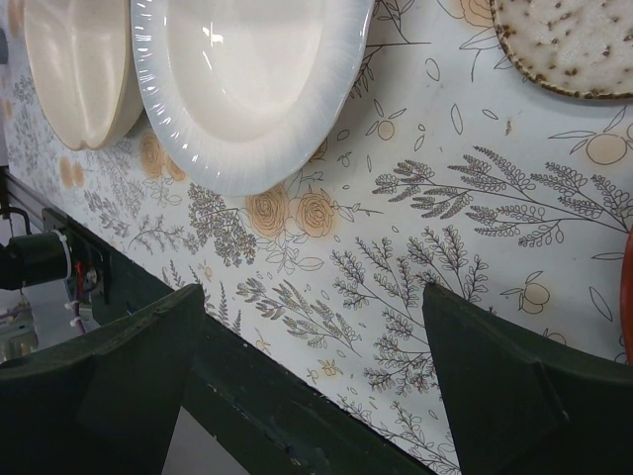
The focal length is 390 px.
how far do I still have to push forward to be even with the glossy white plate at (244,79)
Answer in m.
0.141
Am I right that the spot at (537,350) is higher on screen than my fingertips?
no
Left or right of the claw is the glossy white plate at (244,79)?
left
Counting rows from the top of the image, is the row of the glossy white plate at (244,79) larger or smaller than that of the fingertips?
smaller
